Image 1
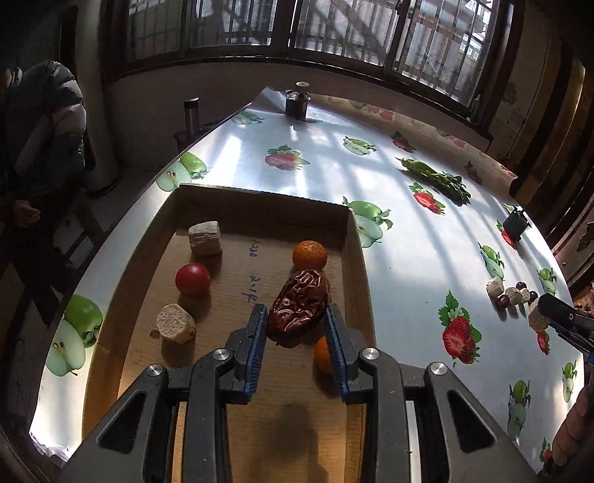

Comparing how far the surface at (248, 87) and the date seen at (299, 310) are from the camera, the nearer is the date seen at (299, 310).
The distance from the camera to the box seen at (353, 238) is 0.226 meters.
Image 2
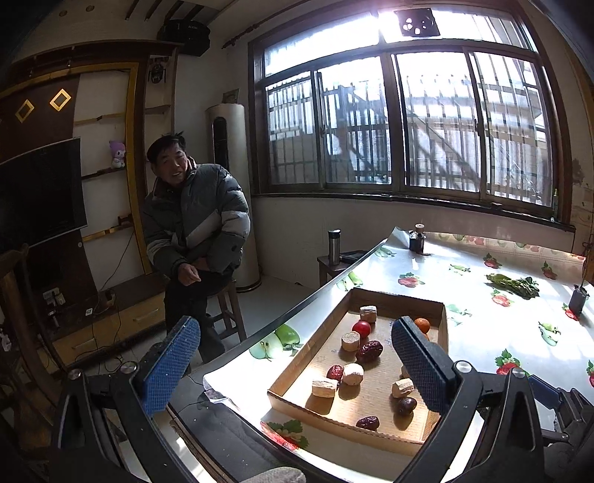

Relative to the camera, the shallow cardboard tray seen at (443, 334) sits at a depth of 0.305 meters.
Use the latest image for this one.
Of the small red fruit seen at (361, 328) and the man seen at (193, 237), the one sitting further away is the man.
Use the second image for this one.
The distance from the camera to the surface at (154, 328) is 1.415 meters.
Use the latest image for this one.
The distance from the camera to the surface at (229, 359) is 0.316 meters.
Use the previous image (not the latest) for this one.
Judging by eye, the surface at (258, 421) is 0.133 meters from the camera.
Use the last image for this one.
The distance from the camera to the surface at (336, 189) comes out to 1.764 meters.
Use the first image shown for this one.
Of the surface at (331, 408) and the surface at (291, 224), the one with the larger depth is the surface at (291, 224).
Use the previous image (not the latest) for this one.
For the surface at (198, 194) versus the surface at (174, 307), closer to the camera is the surface at (174, 307).
